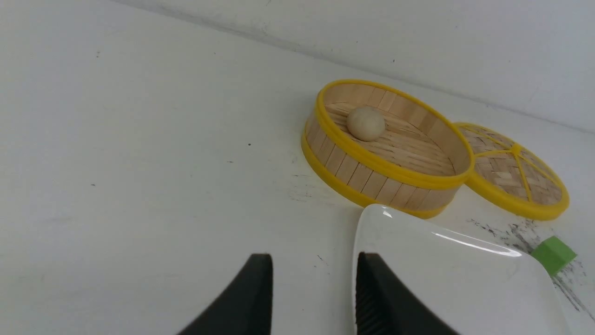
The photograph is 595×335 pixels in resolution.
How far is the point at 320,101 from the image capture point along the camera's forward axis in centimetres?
50.6

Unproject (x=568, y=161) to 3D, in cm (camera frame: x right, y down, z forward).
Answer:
(52.2, -2.2, 82.0)

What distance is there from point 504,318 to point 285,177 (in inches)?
10.50

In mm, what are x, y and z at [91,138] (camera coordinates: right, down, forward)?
(-207, -34, 418)

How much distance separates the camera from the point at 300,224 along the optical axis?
42.7 cm

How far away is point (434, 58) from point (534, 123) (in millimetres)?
293

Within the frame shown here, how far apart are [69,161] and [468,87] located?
772 millimetres

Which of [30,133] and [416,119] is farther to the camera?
[416,119]

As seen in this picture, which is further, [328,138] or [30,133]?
[328,138]

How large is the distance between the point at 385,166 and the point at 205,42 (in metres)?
0.39

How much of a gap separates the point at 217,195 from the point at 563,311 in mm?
398

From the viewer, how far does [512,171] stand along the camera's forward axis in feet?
2.06

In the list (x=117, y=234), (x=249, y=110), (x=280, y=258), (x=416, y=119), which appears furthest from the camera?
(x=416, y=119)

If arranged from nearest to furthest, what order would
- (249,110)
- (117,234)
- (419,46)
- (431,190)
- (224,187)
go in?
(117,234) < (224,187) < (431,190) < (249,110) < (419,46)

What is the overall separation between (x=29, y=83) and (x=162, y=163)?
6.92 inches

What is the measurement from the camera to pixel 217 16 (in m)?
0.73

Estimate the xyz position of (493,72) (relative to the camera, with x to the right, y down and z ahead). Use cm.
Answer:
(39.9, -20.7, 86.9)

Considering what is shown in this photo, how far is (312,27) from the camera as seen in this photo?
0.76m

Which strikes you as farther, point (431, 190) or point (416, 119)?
point (416, 119)

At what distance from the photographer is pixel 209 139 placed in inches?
19.00

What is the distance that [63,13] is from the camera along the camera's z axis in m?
0.59

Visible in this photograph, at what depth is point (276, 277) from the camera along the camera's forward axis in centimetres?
36.5

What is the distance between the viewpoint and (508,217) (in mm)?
585
